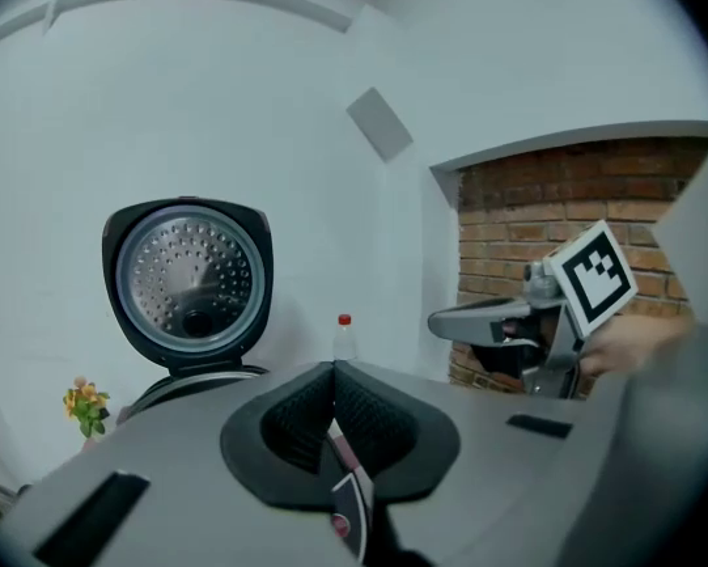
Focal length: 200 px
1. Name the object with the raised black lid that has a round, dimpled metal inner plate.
It looks like an open rice cooker.
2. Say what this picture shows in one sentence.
It shows a wide-angle view from a gripper of a white-walled room with an open rice cooker, a bottle, flowers, and a second device with a square marker.
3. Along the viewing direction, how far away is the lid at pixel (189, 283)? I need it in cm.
24.0
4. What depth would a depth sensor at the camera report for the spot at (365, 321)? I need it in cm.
69.5
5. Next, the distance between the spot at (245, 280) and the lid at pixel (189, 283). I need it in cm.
8.9
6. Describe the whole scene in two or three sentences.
A gripper with dark, ridged fingers is in the foreground, facing a white wall with an open rice cooker and some flowers on the left. A small clear bottle with a red cap stands near the middle. On the right, a hand is beside another gripper-like device carrying a black-and-white square marker, in front of a brick wall section.
